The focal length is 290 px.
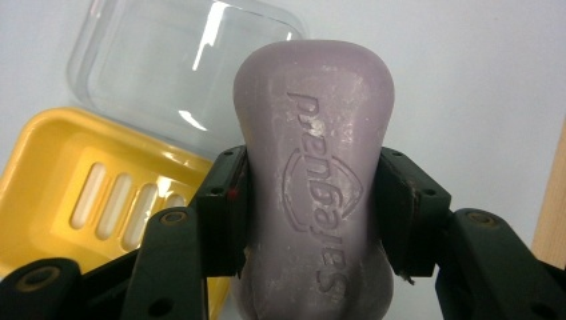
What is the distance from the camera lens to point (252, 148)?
91mm

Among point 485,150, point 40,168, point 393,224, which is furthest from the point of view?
point 485,150

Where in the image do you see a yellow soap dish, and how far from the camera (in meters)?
[87, 194], 0.175 meters

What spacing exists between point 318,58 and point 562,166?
7.64 inches

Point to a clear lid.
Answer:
(167, 74)

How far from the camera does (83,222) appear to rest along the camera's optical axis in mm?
174

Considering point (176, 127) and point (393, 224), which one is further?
point (176, 127)

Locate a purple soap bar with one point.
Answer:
(314,194)

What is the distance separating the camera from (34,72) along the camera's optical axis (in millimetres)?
187

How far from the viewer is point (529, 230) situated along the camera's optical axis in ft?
0.586

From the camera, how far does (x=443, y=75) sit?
7.25 inches

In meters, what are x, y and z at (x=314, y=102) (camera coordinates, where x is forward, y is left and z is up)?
(0.085, -0.010, 0.017)

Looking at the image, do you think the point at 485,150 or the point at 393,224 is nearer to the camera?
the point at 393,224

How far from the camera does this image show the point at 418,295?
0.177 m

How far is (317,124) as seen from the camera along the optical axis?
0.278 ft

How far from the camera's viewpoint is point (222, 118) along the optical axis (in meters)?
0.185

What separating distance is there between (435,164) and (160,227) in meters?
0.170

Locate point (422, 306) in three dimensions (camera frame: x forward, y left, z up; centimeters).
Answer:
(17.7, -8.7, -9.1)

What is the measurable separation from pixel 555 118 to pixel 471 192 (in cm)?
7.2
